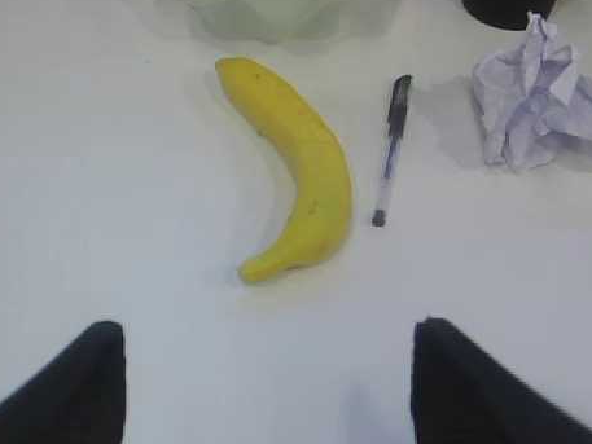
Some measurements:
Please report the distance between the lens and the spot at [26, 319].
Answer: That's 14.3 in.
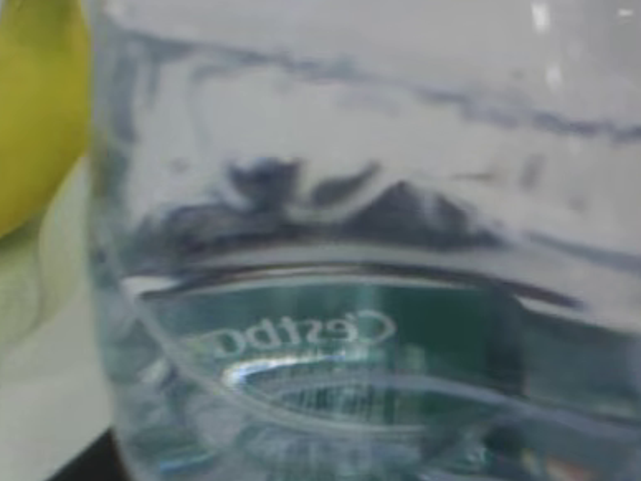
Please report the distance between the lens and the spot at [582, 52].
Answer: That's 10.4 in.
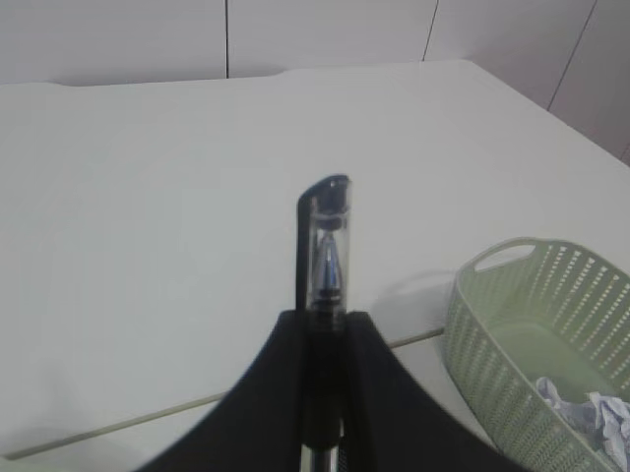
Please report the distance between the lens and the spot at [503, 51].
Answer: That's 39.7 in.
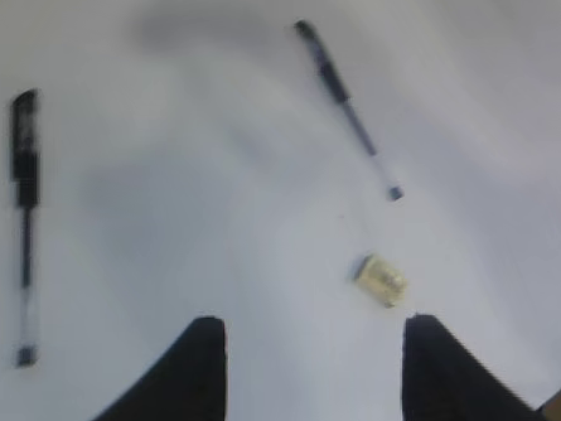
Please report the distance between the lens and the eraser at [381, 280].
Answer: That's 16.6 in.
